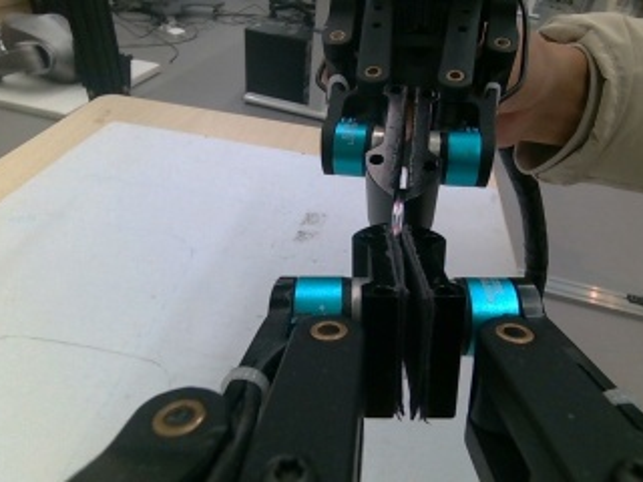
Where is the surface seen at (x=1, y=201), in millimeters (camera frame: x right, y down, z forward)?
(-308, -38, 440)

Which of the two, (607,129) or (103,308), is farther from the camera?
(103,308)

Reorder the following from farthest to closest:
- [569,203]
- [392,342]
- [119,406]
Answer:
[569,203]
[119,406]
[392,342]

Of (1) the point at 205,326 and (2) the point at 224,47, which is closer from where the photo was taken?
(1) the point at 205,326

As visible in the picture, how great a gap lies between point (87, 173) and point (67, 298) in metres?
0.187

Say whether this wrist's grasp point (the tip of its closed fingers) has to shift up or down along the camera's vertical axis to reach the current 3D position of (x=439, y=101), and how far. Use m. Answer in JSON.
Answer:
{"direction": "up", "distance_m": 0.058}

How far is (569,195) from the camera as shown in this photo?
1864 millimetres

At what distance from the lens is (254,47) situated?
2203mm

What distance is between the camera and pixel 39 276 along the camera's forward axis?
0.369m

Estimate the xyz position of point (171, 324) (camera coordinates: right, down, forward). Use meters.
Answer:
(-0.114, 0.064, 0.343)

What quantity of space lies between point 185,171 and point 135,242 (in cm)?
12.9

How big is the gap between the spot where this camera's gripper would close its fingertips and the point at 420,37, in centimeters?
9.9

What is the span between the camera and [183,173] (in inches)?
19.98

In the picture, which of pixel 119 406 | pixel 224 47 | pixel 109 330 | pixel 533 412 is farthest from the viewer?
pixel 224 47

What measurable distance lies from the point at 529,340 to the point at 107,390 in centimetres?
30.0

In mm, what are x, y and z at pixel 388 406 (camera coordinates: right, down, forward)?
(13, 32, 84)

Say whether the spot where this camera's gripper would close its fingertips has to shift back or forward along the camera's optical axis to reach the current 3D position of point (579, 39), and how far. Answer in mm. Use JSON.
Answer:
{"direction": "forward", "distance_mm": 128}

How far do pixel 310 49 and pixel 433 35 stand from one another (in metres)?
2.123

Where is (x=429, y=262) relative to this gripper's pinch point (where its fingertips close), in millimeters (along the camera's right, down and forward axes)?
(6, -3, -18)

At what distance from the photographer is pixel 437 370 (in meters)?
0.082

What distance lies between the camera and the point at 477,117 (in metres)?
0.152

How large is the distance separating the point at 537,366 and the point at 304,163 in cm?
50.6

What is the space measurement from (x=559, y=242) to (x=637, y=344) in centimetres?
49.5

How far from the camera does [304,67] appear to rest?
215.9 centimetres

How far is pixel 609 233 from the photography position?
5.401 ft

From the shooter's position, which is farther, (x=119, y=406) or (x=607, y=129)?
(x=119, y=406)

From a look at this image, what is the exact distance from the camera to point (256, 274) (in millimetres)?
393
